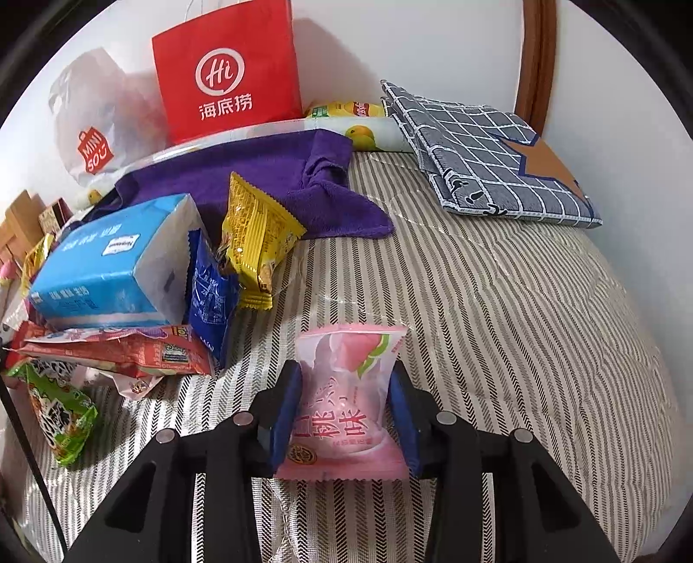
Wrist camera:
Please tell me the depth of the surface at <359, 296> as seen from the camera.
16 centimeters
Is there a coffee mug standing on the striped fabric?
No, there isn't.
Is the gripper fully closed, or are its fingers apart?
Open, with its fingers apart.
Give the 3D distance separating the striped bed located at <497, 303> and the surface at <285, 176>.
24 centimeters
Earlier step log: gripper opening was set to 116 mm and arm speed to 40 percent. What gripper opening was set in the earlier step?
The gripper opening was set to 116 mm.
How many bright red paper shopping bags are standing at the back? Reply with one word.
One
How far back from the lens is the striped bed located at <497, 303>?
16 centimeters
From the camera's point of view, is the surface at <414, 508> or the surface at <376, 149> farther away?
The surface at <376, 149>
